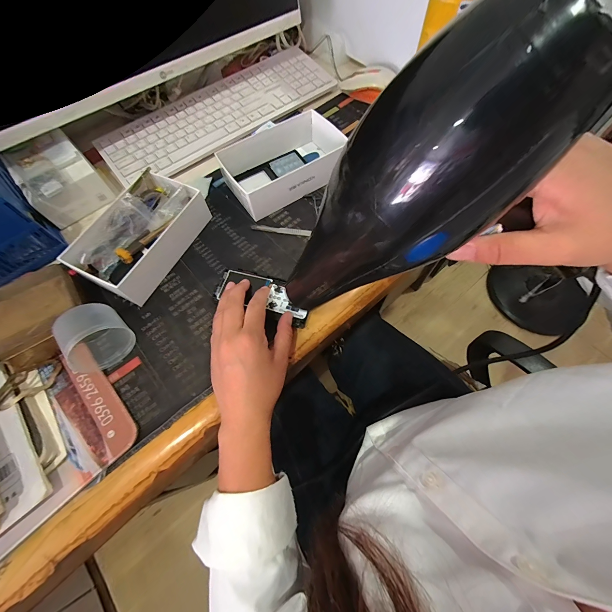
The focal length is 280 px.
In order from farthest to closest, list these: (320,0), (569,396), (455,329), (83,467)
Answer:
1. (455,329)
2. (320,0)
3. (83,467)
4. (569,396)

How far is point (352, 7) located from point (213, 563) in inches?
33.13

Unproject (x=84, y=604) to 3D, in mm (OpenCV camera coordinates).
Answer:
(-604, 814, 770)

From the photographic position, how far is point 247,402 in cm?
27.6

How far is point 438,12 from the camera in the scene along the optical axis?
1.107 ft

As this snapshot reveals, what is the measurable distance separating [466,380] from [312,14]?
0.85m

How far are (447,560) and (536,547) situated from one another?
52mm

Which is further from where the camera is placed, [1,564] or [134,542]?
[134,542]

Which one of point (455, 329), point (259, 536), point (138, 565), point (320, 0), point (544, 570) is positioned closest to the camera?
point (544, 570)

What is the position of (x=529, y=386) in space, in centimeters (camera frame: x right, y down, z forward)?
(18.0, 6.5, 22.9)

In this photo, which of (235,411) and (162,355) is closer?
(235,411)

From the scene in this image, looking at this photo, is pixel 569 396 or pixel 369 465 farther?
pixel 369 465

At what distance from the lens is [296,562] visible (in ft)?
0.92

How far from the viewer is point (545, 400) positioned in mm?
214

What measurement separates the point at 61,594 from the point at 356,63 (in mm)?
1462

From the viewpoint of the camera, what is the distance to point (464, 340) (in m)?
1.13

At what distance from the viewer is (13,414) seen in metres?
0.30

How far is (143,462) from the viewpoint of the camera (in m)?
0.30

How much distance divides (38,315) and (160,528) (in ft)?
3.03

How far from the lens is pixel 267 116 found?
0.50m

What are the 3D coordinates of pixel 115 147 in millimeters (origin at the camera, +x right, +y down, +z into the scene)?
(-315, -262, 468)

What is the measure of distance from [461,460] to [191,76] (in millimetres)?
698

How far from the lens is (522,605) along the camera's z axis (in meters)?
0.14
